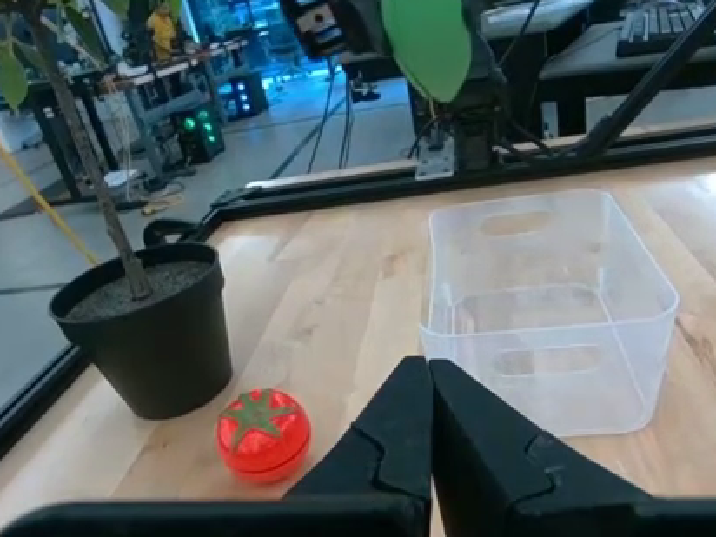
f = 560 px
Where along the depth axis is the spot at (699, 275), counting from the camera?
44.2 cm
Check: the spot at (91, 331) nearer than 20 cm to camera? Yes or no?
No
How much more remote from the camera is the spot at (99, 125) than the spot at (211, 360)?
392.5 cm
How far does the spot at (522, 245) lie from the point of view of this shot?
46.3 cm
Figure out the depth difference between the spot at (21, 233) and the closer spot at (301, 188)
335.8 cm
